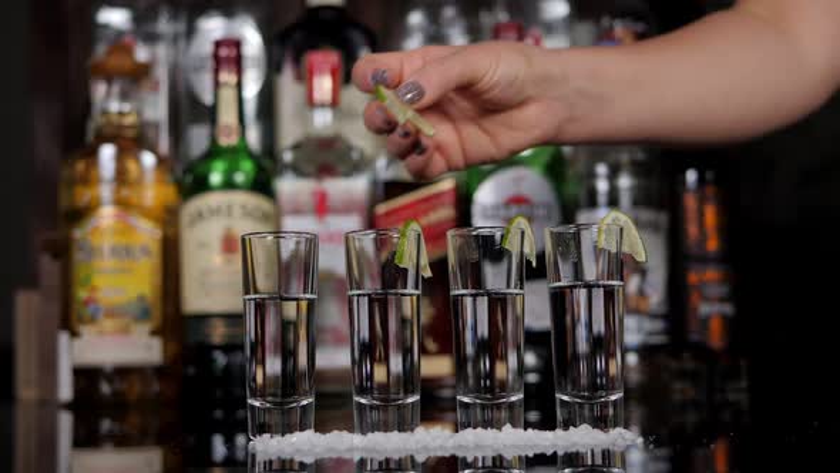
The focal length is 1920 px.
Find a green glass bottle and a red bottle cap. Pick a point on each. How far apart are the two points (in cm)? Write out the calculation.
Green glass bottle: at (217, 238), depth: about 145.8 cm
Red bottle cap: at (323, 77), depth: about 143.6 cm
Gap across the image: about 14.6 cm
Depth gap = 145.8 - 143.6 = 2.2 cm
Straight-line distance = sqrt(gap across the image^2 + depth gap^2) = sqrt(14.6^2 + 2.2^2) = 14.8 cm
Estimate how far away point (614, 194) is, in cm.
151.4
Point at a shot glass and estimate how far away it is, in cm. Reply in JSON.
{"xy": [279, 329], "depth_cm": 104.1}
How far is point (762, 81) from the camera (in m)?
1.269
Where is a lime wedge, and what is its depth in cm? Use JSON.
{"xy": [402, 110], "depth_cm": 110.0}
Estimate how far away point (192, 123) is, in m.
1.597
